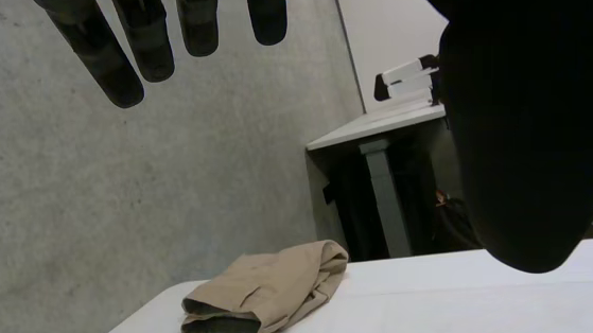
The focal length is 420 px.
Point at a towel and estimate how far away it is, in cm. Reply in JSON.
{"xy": [265, 293], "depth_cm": 57.1}
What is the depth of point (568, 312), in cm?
43.9
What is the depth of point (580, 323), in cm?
41.7
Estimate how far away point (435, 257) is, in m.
0.662
